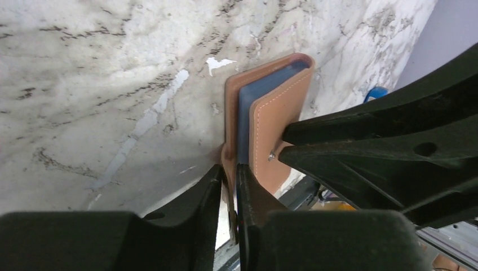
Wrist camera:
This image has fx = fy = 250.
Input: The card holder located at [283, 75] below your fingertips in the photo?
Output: No.
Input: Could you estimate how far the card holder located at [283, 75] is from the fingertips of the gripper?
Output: Close to 67 mm.
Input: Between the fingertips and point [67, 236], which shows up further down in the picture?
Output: In the picture, point [67, 236] appears further down.
